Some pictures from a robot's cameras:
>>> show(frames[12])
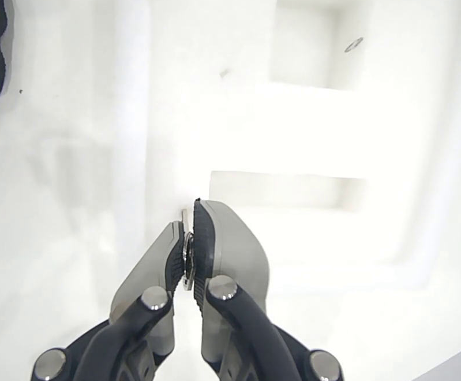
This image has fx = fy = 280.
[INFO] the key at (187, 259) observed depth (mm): 114
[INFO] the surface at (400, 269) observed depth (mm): 196
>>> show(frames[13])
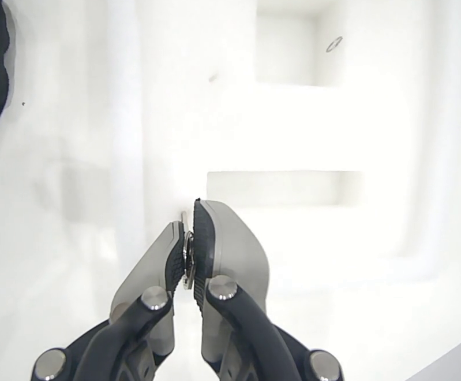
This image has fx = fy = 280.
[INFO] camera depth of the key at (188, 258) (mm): 115
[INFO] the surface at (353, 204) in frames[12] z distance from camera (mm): 181
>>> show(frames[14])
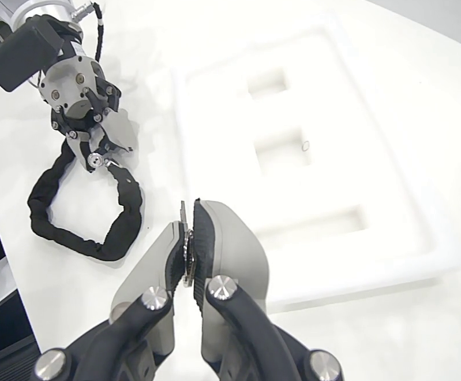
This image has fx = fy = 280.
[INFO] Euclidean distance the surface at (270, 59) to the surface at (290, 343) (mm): 330
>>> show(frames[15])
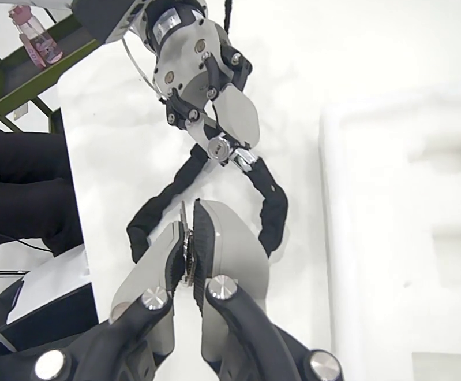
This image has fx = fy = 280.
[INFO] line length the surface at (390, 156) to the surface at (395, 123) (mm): 37
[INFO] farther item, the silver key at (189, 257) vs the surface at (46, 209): surface at (46, 209)
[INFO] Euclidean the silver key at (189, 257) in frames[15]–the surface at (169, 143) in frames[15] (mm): 316
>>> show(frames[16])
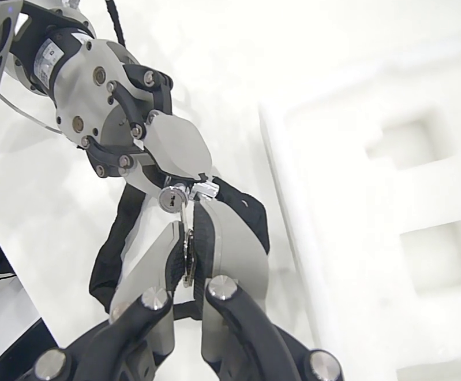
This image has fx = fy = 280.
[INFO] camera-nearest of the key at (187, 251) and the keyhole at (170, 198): key
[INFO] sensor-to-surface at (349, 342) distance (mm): 198
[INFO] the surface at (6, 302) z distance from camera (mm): 557
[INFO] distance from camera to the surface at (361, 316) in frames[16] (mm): 205
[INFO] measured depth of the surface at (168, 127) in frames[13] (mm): 149
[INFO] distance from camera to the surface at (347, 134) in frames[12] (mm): 171
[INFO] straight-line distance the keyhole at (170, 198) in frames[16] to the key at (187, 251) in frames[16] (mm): 71
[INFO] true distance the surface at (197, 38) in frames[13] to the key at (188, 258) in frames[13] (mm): 114
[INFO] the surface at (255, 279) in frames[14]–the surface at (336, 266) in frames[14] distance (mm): 164
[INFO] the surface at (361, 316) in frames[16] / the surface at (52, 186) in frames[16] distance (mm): 351
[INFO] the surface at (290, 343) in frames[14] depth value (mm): 77
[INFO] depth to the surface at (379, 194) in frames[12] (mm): 182
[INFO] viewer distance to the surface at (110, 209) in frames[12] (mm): 175
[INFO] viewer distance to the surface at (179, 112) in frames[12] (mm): 142
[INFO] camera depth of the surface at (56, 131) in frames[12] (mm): 159
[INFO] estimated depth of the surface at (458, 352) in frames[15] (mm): 187
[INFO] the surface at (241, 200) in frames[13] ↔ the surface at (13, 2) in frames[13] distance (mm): 179
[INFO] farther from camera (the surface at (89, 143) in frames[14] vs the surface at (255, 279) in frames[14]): surface at (89, 143) in frames[14]
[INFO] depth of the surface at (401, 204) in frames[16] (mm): 220
